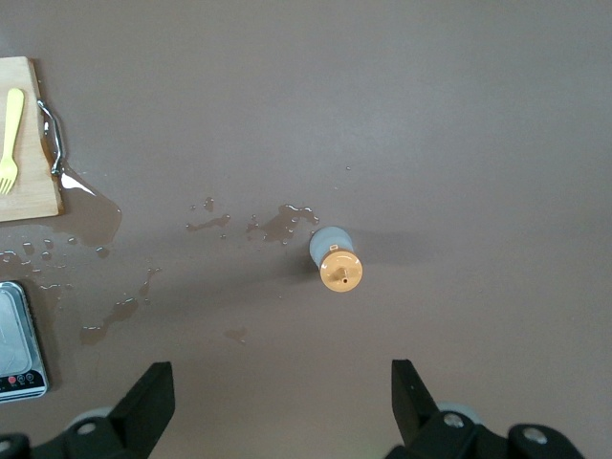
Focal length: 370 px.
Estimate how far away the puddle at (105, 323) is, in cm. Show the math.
Real span ≈ 12.5 cm
Edges: (81, 342), (137, 300)
Span in pixels = √((137 - 81)² + (342 - 300)²) = 70 px
Depth = focal length × real span / span in pixels = 370 × 12.5 / 70 = 66.1 cm
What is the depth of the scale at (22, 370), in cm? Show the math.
Real span ≈ 18.1 cm
Edges: (24, 293), (24, 398)
Span in pixels = 398 - 293 = 105 px
Depth = focal length × real span / span in pixels = 370 × 18.1 / 105 = 63.8 cm
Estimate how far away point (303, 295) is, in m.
0.631
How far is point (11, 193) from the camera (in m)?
0.574
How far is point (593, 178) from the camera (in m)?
0.614
